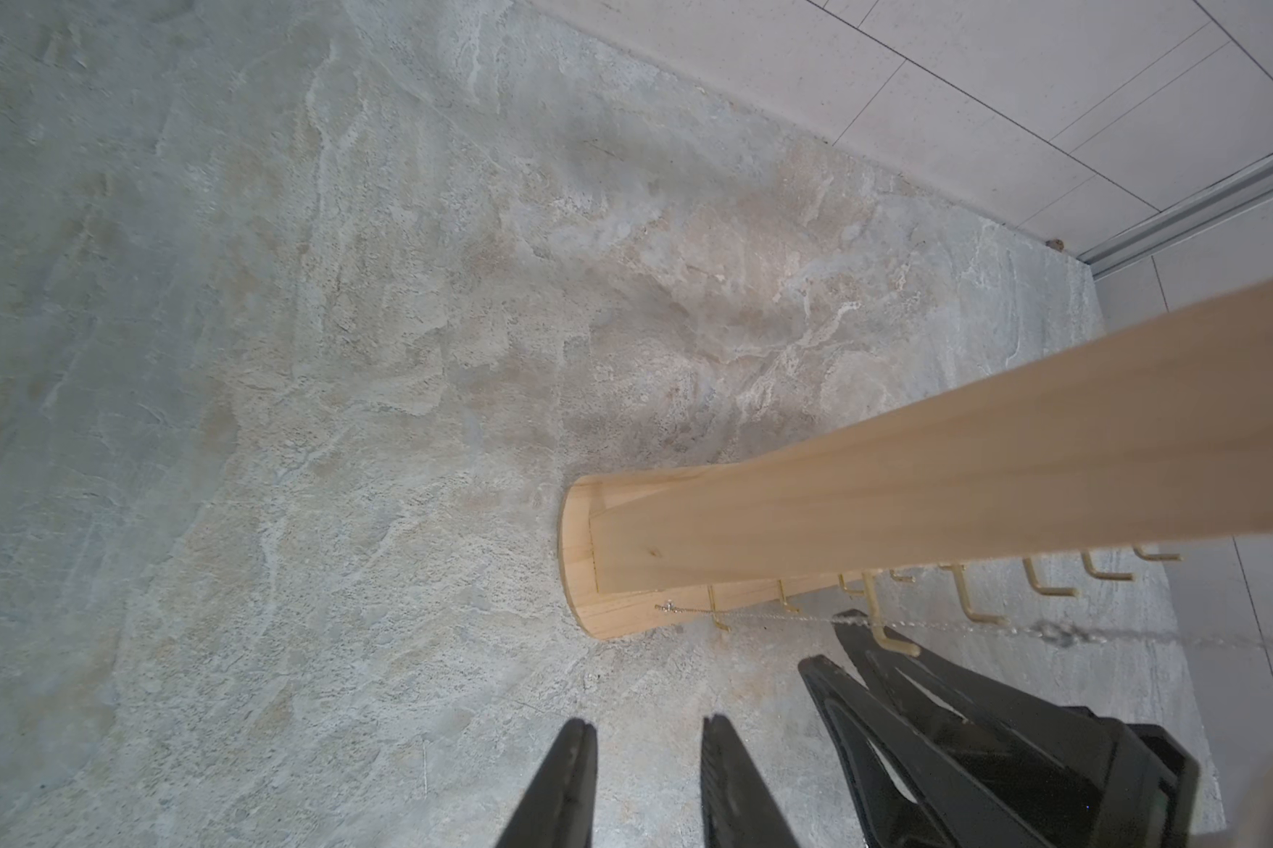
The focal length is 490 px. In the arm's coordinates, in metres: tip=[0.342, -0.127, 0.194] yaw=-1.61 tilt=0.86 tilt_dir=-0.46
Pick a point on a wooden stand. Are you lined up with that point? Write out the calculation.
Wooden stand: at (1189, 427)
Spot straight below the gripper: (502, 659)
Gap right in the picture ≈ 0.041 m
Gap up in the picture ≈ 0.042 m
Picture right, in the arm's axes = (cos(yaw), sin(yaw)) = (cos(-1.61), sin(-1.61)) = (-0.039, -0.999)
Picture up, in the arm's axes = (-sin(yaw), cos(yaw)) = (0.999, -0.039)
Move = gap right × picture right + gap up × picture up = 0.041 × (-0.039, -0.999) + 0.042 × (0.999, -0.039) = (0.040, -0.043) m
New position = tip + move = (0.342, -0.127) + (0.040, -0.043) = (0.382, -0.170) m
Distance to move = √(0.040² + (-0.043)²) = 0.059 m
Lined up (within 0.02 m)? 0.059 ≥ 0.02, so no
